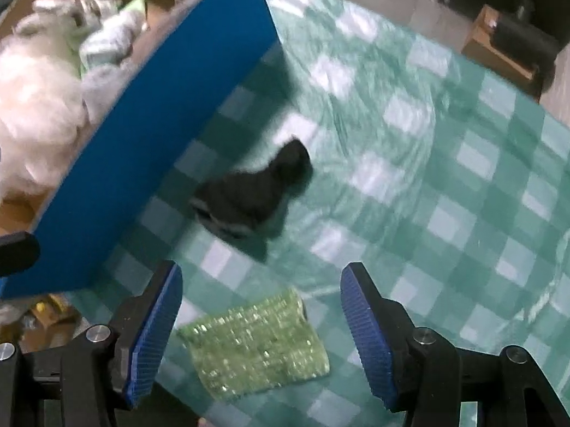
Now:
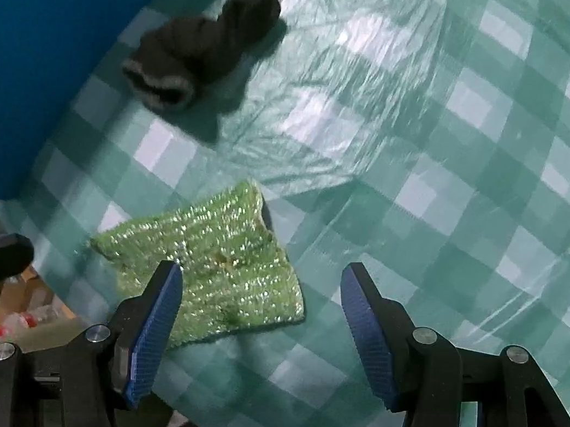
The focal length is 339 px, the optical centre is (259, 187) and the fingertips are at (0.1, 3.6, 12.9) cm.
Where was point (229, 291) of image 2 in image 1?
[280, 359]
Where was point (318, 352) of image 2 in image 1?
[340, 394]
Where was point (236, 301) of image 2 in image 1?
[285, 365]
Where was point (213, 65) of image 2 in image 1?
[265, 211]
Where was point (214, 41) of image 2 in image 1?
[267, 198]
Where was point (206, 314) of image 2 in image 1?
[264, 375]
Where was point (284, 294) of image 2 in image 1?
[316, 359]
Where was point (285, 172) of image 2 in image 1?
[315, 280]
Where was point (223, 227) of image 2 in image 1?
[275, 320]
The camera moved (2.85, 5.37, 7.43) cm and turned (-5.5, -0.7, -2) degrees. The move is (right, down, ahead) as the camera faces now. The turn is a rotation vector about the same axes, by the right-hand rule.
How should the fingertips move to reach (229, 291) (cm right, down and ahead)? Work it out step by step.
Match in image 1: (280, 359)
Lens distortion: large, but it mostly cancels out here
Corrected for the turn = (280, 359) rotated by (5.5, 0.7, 2) degrees = (278, 321)
Shift in x = 278 - 229 = 49 px
Pixels from centre = 278 - 259 = 19 px
Depth = (focal length * move right - pixels from centre * move ahead) / shift = (339 * 2.85 - 19 * 7.43) / 49 = (966.15 - 141.17) / 49 = 824.98 / 49 = 16.8 cm
Right of the camera ≈ -1.6 cm
Down from the camera ≈ 5.4 cm
From the fingertips = (right, down, depth) - fingertips = (-1.6, 5.4, 16.8) - (0.1, 3.6, 12.9) = (-1.7, 1.8, 3.9) cm
Between the fingers? no
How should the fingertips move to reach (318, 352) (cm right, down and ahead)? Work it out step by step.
Match in image 1: (340, 394)
Lens distortion: too large to triangulate
Estimated depth ≈ 15.6 cm
Right of the camera ≈ 3.0 cm
Down from the camera ≈ 8.4 cm
From the fingertips = (right, down, depth) - fingertips = (3.0, 8.4, 15.6) - (0.1, 3.6, 12.9) = (2.9, 4.8, 2.7) cm
Between the fingers? no
